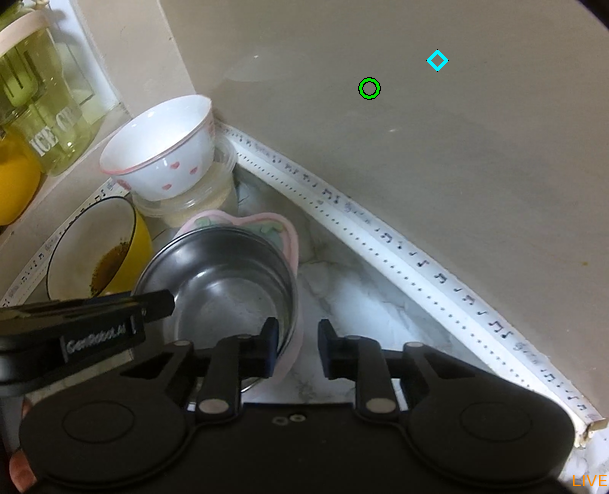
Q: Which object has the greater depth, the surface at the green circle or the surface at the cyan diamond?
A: The surface at the green circle.
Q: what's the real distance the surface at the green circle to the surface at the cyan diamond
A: 0.041 m.
